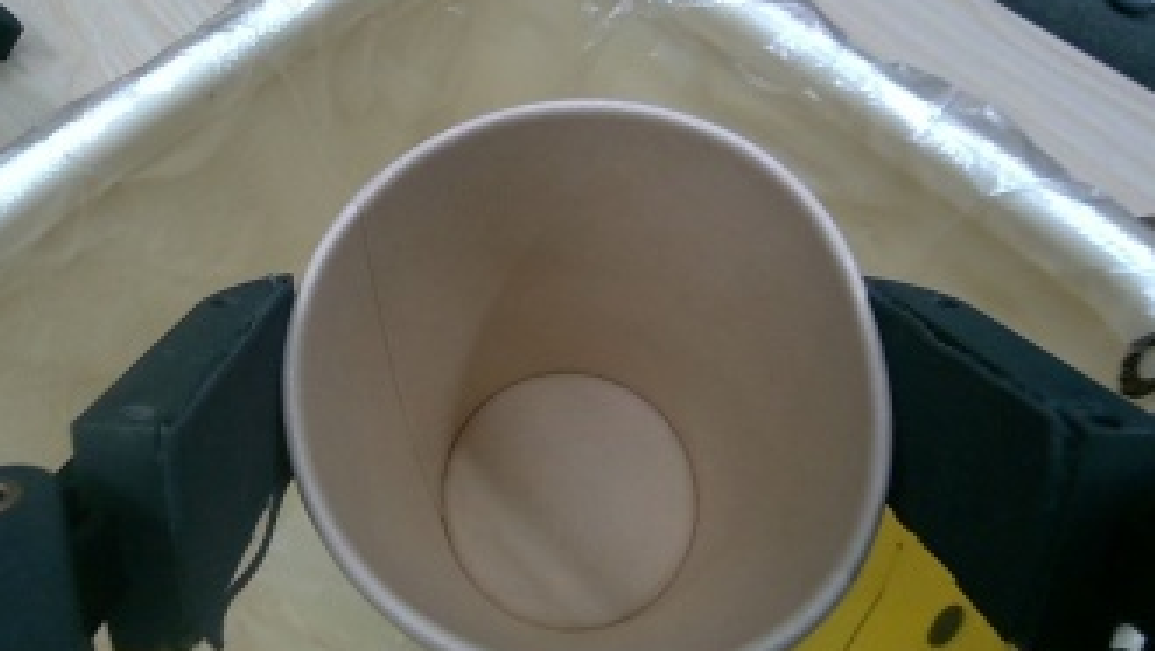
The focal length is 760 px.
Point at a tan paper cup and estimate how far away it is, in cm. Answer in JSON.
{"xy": [589, 414], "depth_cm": 15.9}
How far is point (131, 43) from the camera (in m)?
0.332
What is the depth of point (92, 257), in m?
0.132
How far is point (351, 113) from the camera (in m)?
0.164
